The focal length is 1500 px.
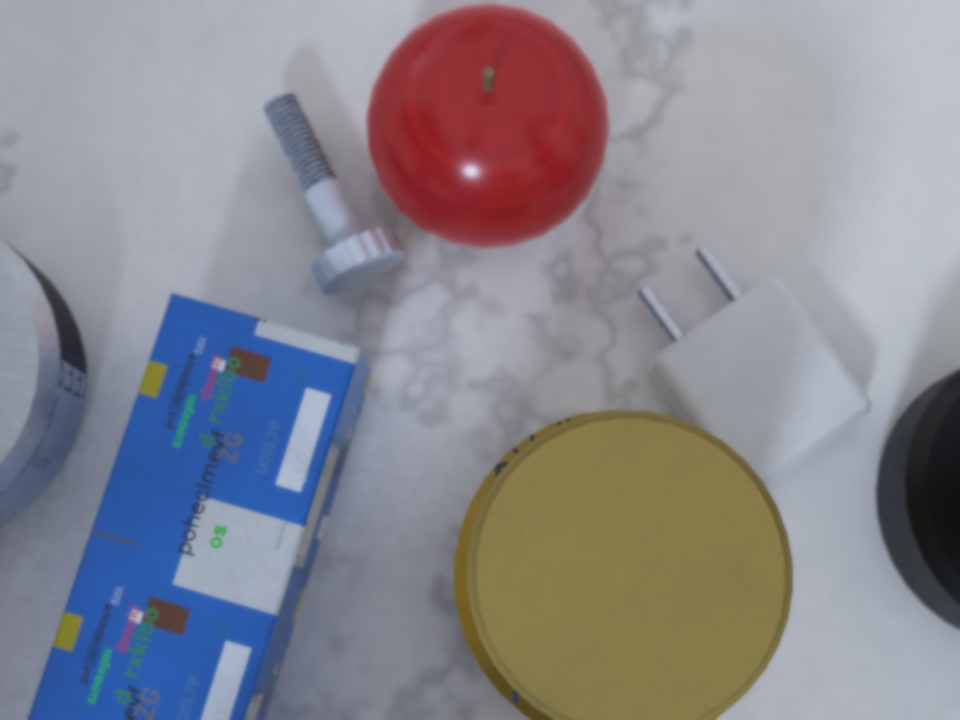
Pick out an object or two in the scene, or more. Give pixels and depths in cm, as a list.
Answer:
- bolt (330, 206): 38.8 cm

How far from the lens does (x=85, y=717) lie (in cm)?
34.3

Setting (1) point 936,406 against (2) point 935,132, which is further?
(2) point 935,132

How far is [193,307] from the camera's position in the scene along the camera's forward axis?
36.0 centimetres

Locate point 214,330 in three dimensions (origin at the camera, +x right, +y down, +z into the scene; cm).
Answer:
(-6.4, -0.7, 35.9)

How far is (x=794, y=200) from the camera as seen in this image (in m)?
0.41

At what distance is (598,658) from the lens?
273mm

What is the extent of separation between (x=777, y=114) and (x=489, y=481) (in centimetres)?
16.6

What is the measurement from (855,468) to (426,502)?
0.371ft

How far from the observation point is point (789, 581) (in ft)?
0.91

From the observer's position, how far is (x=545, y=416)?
39.6cm

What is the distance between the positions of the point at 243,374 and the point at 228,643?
0.207ft

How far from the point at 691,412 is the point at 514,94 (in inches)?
3.66

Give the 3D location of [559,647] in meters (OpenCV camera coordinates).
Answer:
(0.015, 0.053, 0.274)

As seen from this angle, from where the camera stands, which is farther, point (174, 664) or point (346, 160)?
point (346, 160)

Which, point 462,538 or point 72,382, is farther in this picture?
point 72,382

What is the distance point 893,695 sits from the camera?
1.256 feet

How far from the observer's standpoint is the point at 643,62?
413 mm
